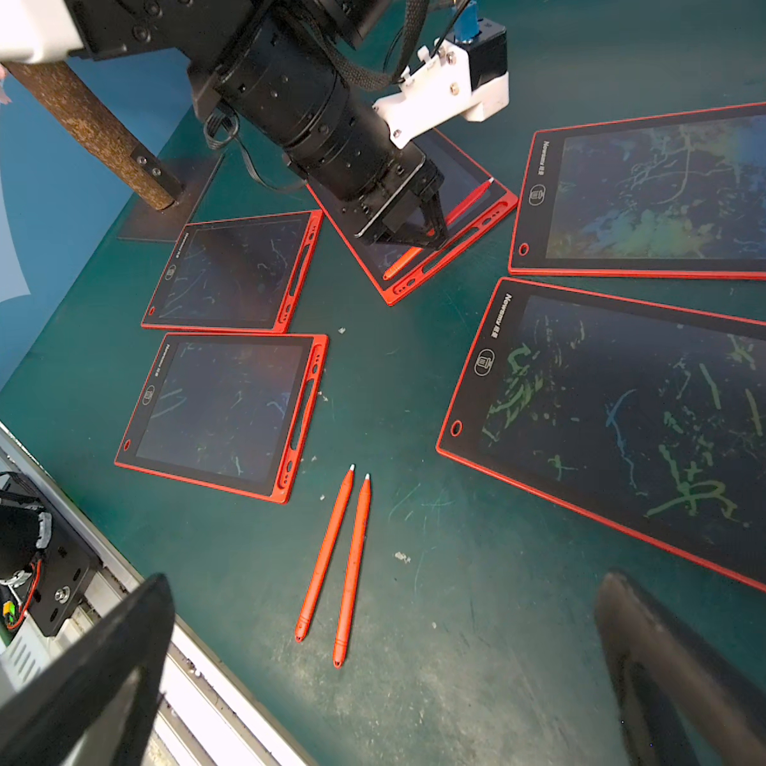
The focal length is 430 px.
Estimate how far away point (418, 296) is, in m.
0.385
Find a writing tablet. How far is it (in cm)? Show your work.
Pixel: (695, 426)
Edges: (644, 540), (685, 310)
Span in the image = sqrt((685 - 644)^2 + (540 - 310)^2) = 234 px
Physical span ≈ 14.4 cm
Distance from the camera = focal length * physical span / span in the image = 430 * 14.4 / 234 = 26.5 cm
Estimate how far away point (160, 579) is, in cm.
9.6
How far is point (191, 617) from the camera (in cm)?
35.1
